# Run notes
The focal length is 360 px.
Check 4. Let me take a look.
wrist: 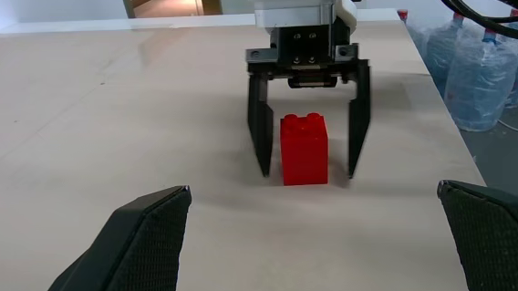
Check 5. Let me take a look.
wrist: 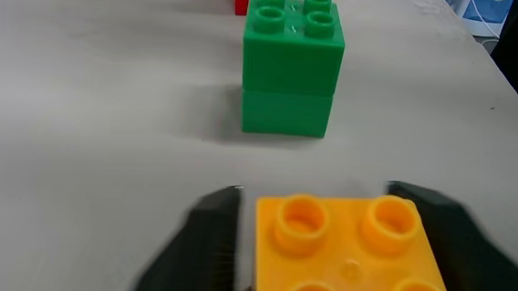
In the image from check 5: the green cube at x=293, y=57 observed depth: 4 inches
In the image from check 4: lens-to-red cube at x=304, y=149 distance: 9 inches
